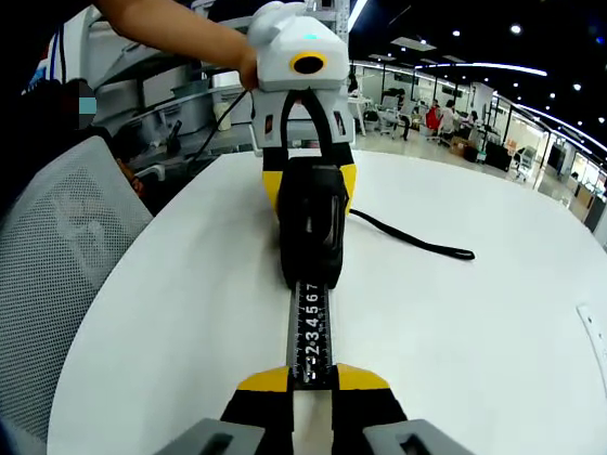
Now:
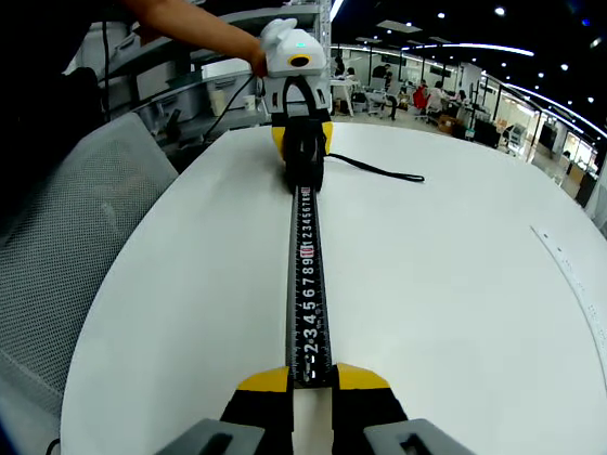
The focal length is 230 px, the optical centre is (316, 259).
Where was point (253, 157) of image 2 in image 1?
[243, 204]
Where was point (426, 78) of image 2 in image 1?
[438, 98]
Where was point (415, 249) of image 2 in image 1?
[464, 400]
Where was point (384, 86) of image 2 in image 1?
[396, 105]
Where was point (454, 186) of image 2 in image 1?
[505, 261]
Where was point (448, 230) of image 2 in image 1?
[503, 351]
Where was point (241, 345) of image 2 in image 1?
out of view
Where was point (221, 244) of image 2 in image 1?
[184, 379]
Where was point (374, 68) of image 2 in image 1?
[387, 87]
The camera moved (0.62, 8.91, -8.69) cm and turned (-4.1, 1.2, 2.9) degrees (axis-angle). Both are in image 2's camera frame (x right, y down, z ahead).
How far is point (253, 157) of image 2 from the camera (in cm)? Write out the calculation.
In image 1: (243, 204)
Lens distortion: too large to triangulate
Depth by eye ≈ 36.1 cm
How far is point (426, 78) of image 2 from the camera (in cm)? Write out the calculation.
In image 1: (438, 98)
Lens distortion: too large to triangulate
Depth by eye ≈ 378.2 cm
